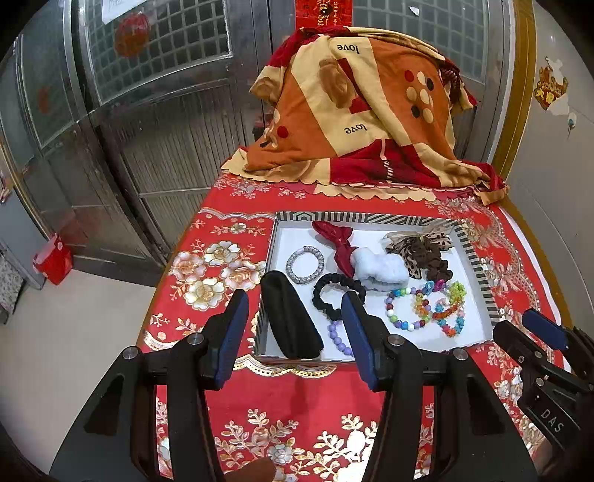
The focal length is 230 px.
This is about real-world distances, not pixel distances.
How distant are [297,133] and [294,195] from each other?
164mm

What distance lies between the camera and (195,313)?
290 millimetres

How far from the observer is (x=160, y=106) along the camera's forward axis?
617 millimetres

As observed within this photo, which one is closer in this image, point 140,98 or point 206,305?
point 206,305

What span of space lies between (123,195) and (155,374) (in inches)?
48.04

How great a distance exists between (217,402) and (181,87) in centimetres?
84.7

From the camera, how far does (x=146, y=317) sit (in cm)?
27.4

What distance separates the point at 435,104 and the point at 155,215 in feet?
4.221

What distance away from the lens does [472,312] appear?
256mm

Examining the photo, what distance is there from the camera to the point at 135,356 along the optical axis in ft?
0.201

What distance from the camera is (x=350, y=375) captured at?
22.8cm

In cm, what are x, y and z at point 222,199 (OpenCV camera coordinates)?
(-15.0, -9.0, 45.7)

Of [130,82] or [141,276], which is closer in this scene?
[130,82]

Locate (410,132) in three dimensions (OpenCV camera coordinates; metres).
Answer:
(0.283, -0.268, 0.458)

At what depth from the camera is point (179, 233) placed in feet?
3.713

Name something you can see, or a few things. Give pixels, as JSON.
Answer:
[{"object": "tray", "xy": [479, 260]}]

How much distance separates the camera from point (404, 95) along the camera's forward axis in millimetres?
453

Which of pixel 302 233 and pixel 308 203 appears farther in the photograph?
pixel 308 203
